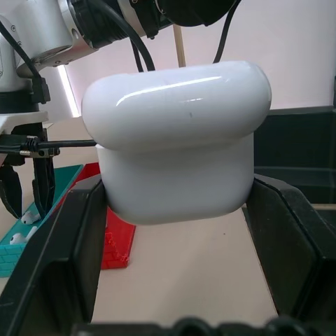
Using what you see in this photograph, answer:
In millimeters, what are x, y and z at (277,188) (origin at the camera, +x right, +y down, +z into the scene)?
(31, 6, 79)

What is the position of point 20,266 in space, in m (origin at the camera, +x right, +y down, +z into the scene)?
(-0.033, 0.022, 0.058)

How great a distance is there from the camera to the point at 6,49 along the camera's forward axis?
0.23 m

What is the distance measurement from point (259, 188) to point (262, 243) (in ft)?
0.05

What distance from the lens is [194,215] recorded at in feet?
0.30

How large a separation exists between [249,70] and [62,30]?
0.22m

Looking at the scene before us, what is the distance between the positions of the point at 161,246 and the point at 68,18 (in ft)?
0.69

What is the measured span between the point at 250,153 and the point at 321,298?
0.04 meters

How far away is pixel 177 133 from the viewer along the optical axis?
70 mm

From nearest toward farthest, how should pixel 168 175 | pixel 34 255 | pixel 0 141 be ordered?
pixel 34 255 < pixel 168 175 < pixel 0 141

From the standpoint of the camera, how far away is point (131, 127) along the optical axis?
67 millimetres

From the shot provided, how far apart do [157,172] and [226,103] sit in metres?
0.03

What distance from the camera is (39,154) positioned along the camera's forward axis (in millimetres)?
215

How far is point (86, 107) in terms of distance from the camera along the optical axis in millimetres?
69

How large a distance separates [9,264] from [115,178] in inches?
7.54

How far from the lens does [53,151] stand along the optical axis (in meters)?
0.22

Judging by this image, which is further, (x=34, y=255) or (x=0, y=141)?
(x=0, y=141)

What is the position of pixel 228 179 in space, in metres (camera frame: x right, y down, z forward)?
(0.019, 0.004, 0.086)

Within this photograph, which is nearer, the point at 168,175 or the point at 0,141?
the point at 168,175

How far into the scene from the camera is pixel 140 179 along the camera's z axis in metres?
0.08

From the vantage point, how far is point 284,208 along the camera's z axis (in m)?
0.07

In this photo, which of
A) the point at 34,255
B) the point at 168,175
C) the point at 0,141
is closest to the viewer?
the point at 34,255

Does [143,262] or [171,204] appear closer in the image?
[171,204]
